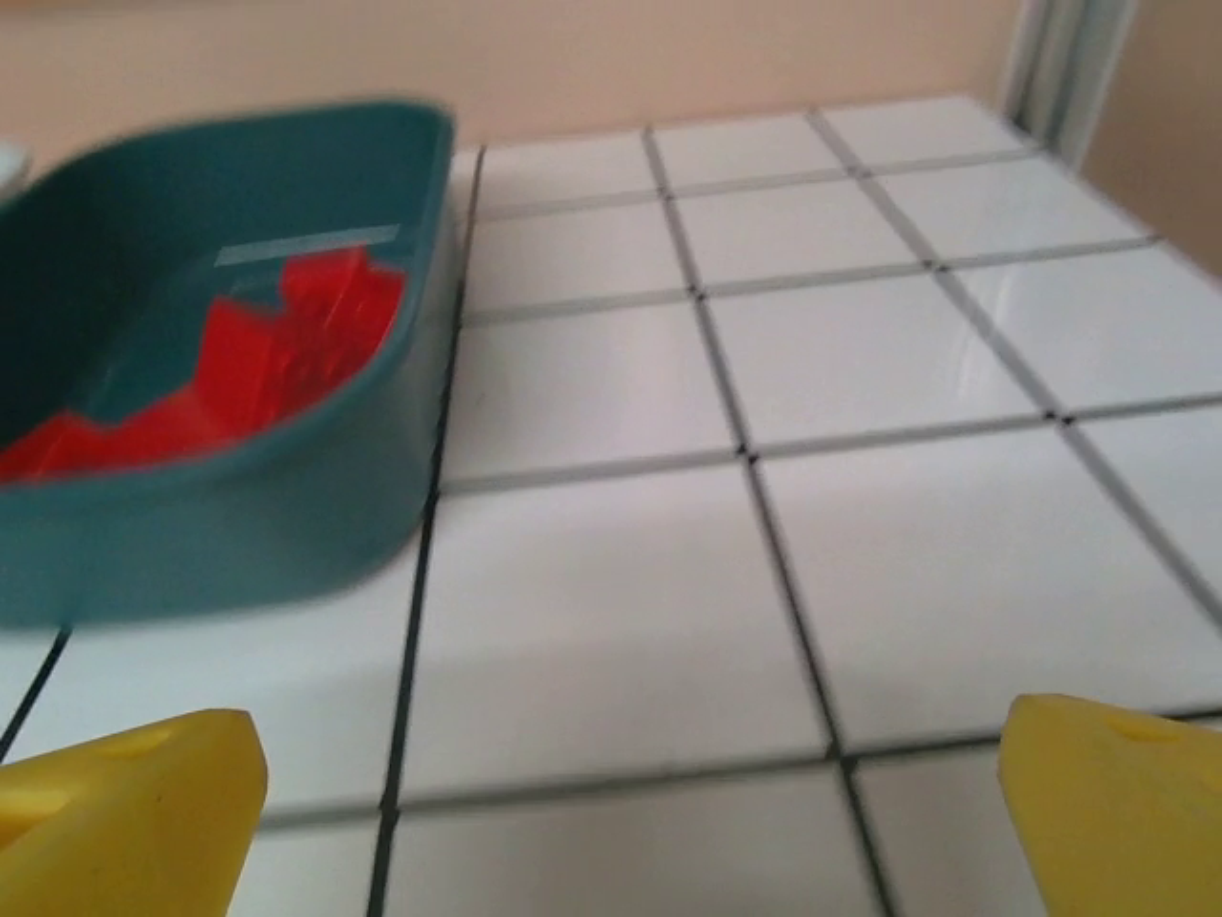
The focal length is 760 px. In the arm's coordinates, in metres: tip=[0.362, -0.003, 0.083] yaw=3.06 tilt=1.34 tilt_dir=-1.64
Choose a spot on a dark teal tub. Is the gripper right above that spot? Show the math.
Dark teal tub: at (176, 218)
Spot straight below the gripper: below the picture
Gap right in the picture: about -0.199 m
Gap up in the picture: about 0.283 m
Picture right, in the arm's axes = (cos(yaw), sin(yaw)) = (cos(3.06), sin(3.06)) = (-0.997, 0.082)
Picture up, in the arm's axes = (-sin(yaw), cos(yaw)) = (-0.082, -0.997)
Move = gap right * picture right + gap up * picture up = -0.199 * (-0.997, 0.082) + 0.283 * (-0.082, -0.997) = (0.175, -0.298) m
Target = tip + move = (0.362, -0.003) + (0.175, -0.298) = (0.537, -0.301) m
Distance to move = sqrt(0.175^2 + (-0.298)^2) = 0.346 m
Lined up (within 0.02 m)? 0.346 >= 0.02, so no
